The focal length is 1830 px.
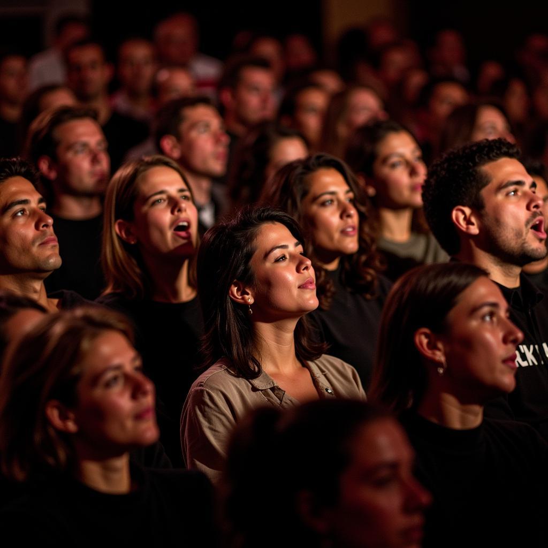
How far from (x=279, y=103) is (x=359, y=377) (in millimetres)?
6909

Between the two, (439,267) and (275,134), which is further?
(275,134)

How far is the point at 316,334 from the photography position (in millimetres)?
6539

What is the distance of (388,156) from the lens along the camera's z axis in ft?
28.3

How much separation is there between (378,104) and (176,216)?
4.65 m

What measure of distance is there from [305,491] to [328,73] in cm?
1049

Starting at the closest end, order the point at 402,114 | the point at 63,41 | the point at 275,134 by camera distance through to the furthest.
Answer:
1. the point at 275,134
2. the point at 402,114
3. the point at 63,41

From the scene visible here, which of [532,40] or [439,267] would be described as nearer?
[439,267]

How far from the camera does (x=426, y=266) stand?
4789mm

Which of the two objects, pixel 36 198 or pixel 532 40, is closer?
pixel 36 198

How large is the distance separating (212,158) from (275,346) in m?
4.20

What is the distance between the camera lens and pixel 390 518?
11.3ft

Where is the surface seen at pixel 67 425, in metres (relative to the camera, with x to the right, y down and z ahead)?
(-0.43, 0.32, 3.85)

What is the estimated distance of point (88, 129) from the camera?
8.46 meters

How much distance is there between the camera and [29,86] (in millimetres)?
14242

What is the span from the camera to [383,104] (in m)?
11.8

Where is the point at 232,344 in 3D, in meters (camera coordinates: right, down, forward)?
(-0.12, 0.21, 5.52)

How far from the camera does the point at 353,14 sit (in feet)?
60.1

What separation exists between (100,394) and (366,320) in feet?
10.3

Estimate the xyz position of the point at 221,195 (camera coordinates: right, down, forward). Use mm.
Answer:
(-311, -471, 10937)

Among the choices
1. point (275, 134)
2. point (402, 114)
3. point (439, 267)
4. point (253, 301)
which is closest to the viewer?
point (439, 267)

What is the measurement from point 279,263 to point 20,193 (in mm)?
1024

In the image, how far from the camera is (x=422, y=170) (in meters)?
8.58
